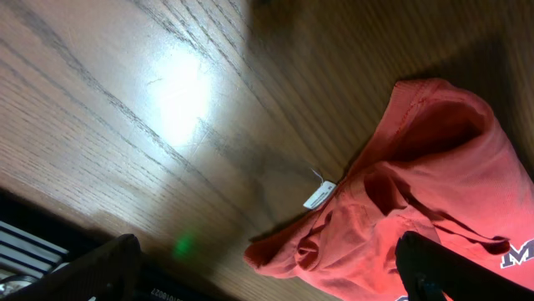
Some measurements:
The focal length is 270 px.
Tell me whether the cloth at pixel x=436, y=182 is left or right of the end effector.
To line up with the cloth at pixel x=436, y=182, the gripper must shift right.
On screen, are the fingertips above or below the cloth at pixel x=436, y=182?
In the picture, the fingertips are below the cloth at pixel x=436, y=182.
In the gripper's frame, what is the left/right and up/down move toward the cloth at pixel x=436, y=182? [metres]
The alignment correction needed for the cloth at pixel x=436, y=182 in the gripper's frame is 0.109 m right and 0.022 m down.
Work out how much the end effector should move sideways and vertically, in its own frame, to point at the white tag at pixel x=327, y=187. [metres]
To center the white tag at pixel x=327, y=187 on the tool axis, the gripper moves 0.046 m right and 0.046 m down.
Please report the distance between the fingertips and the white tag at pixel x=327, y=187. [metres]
The gap from the gripper tips to the white tag at pixel x=327, y=187 is around 0.124 m.
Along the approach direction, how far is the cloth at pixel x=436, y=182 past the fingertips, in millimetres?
The remaining forward travel before the fingers are even with the cloth at pixel x=436, y=182 is 76 mm.
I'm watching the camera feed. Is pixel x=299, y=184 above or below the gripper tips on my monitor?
Pixel x=299, y=184 appears above the gripper tips in the frame.
